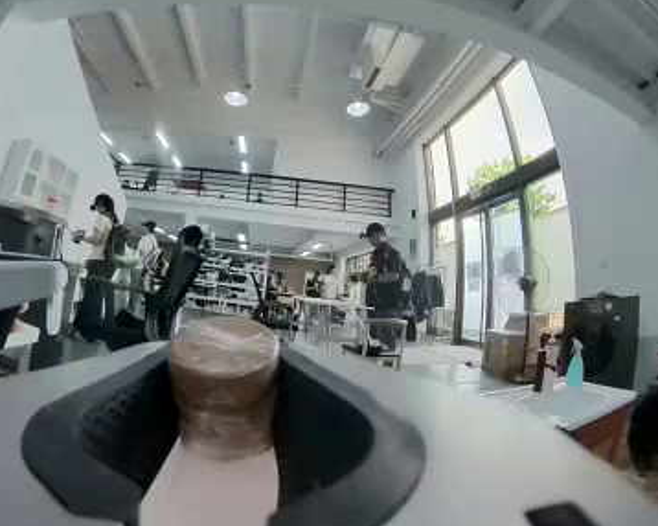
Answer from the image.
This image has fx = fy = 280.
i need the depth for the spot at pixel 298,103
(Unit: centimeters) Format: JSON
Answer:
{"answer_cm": 698.5}
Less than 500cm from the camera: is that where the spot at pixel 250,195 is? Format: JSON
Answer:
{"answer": false}
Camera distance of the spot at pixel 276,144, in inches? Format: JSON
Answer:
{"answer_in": 275.4}
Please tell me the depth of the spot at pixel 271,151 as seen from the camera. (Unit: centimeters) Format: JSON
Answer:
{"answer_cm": 702.0}
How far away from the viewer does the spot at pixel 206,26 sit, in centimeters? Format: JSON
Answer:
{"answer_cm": 412.2}
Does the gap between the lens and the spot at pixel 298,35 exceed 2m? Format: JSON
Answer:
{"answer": true}
